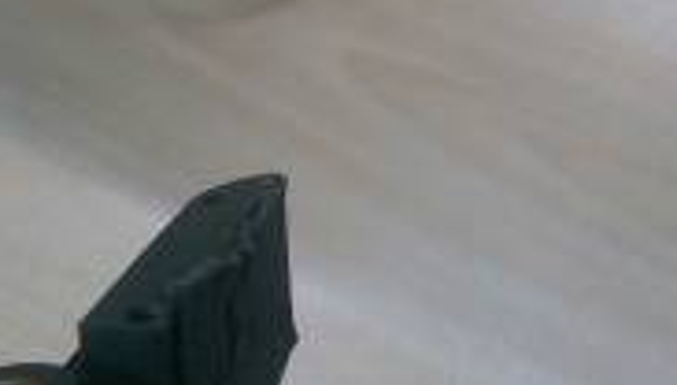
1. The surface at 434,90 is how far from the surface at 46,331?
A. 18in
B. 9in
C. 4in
C.
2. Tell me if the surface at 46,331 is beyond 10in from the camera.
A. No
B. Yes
A.
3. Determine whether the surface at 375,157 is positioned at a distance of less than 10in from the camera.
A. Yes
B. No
A.
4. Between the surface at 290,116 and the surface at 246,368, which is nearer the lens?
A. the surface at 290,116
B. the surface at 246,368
B.
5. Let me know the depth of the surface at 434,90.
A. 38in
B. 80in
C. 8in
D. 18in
C.
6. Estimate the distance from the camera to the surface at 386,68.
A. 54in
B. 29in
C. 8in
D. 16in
C.
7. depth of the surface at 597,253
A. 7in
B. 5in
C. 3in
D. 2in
A.
